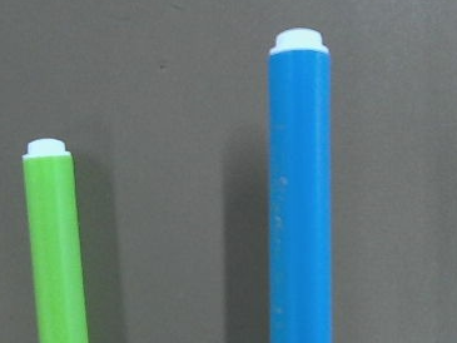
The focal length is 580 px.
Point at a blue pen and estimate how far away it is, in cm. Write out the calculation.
Position in the image: (298, 58)
Edge pixels: (271, 241), (329, 240)
Apparent size = sqrt((329 - 271)^2 + (241 - 240)^2) = 58 px
Actual size: about 1.4 cm
Depth = focal length * actual size / apparent size = 580 * 1.4 / 58 = 14.0 cm
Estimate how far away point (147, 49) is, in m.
0.201
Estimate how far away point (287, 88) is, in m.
0.136
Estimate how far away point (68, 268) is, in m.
0.184
